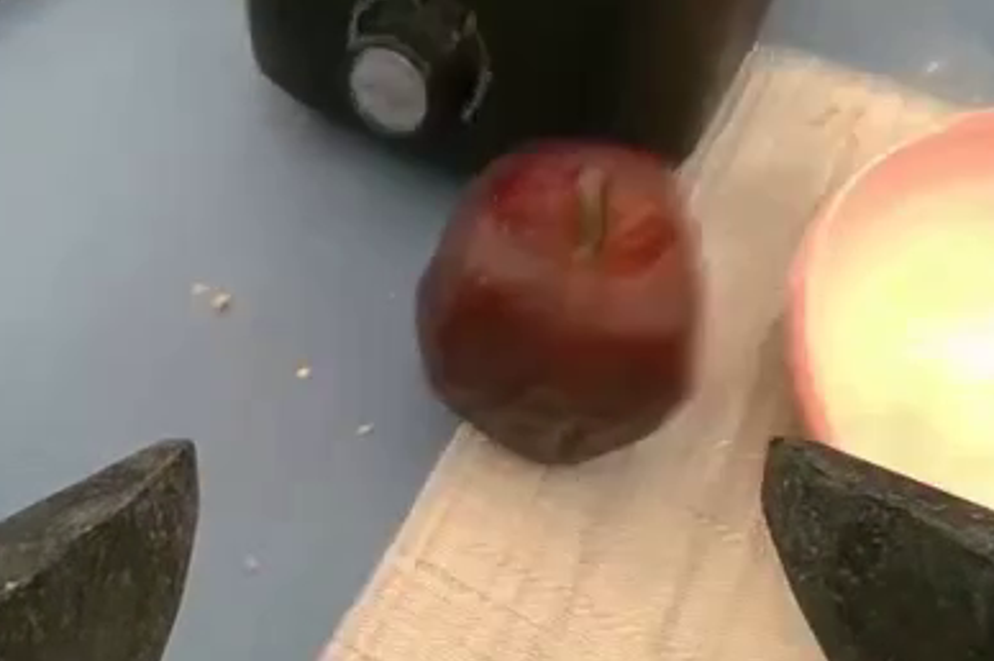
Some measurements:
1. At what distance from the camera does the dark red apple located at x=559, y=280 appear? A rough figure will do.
That's 6 in.
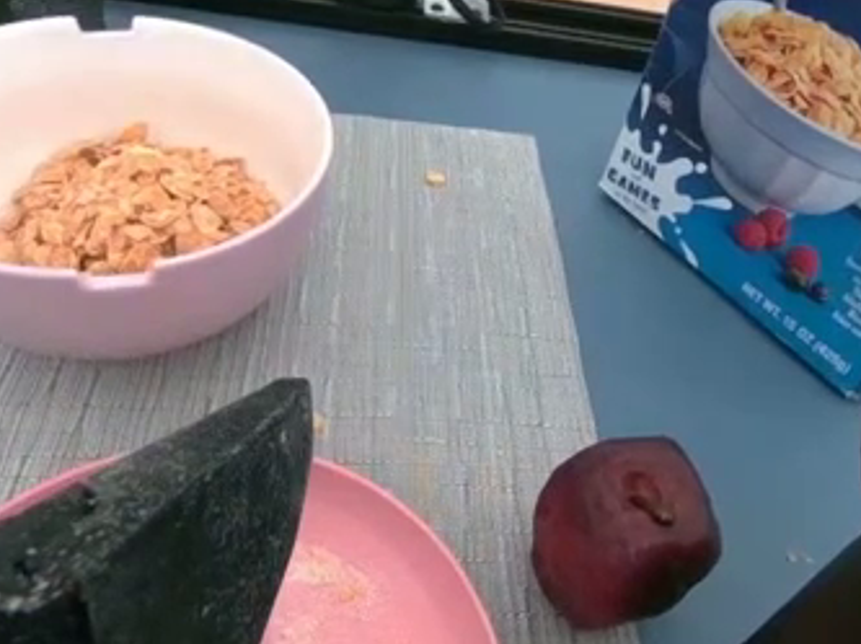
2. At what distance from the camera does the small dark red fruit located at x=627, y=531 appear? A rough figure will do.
That's 11 in.
